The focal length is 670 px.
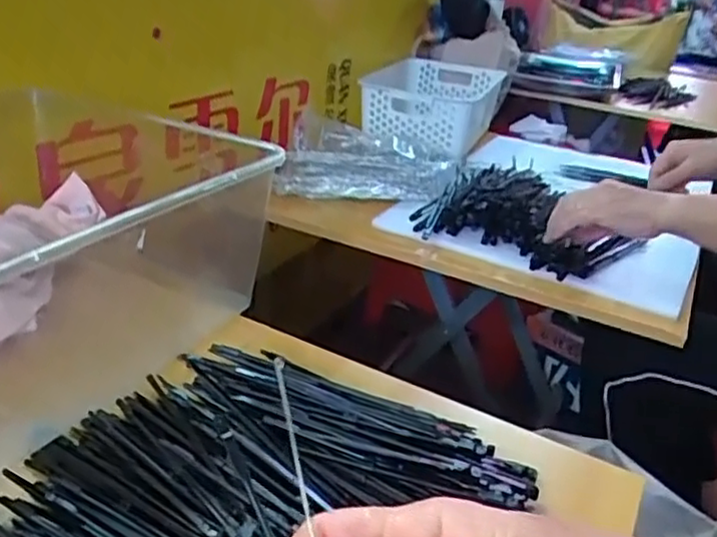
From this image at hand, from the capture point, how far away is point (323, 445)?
395mm

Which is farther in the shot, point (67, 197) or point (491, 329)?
point (491, 329)

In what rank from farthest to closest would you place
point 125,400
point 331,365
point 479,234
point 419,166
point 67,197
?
point 419,166, point 479,234, point 67,197, point 331,365, point 125,400

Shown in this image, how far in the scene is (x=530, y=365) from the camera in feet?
4.04

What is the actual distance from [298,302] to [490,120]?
0.53 m

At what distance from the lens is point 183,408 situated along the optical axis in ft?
1.38

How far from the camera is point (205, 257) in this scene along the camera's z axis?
57.3 cm

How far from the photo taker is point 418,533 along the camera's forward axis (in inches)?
8.34

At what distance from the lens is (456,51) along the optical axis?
127.4 centimetres

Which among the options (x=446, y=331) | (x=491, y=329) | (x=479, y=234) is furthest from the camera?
(x=491, y=329)

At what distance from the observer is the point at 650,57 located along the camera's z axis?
1.67 metres

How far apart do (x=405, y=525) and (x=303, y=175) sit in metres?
0.75

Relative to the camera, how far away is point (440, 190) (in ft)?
3.04

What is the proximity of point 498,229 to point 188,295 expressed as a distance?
0.40 m

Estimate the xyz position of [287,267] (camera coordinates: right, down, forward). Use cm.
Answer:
(-12.8, -0.1, 120.4)

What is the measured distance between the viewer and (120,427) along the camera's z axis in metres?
0.42

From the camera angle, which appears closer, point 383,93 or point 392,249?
point 392,249

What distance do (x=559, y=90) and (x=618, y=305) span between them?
82.6cm

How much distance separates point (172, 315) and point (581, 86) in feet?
3.60

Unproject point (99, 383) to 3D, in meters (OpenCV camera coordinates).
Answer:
(-0.181, 0.080, 0.464)

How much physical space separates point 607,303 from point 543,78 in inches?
32.88

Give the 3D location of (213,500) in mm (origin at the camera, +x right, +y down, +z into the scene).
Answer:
(-75, 121, 347)

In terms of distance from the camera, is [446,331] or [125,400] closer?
[125,400]
